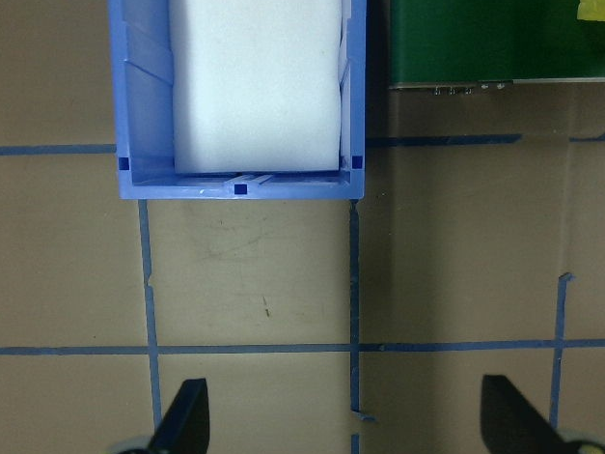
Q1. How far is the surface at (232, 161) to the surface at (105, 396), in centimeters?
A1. about 33.5 centimeters

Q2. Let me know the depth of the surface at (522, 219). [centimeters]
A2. about 49.5 centimeters

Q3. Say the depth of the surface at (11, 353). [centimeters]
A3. about 54.8 centimeters

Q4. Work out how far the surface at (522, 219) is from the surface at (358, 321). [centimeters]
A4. about 21.7 centimeters

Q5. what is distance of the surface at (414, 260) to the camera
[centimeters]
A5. about 50.7 centimeters

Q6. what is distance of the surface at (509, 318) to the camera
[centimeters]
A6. about 51.3 centimeters

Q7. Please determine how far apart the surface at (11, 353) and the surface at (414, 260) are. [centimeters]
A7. about 49.9 centimeters

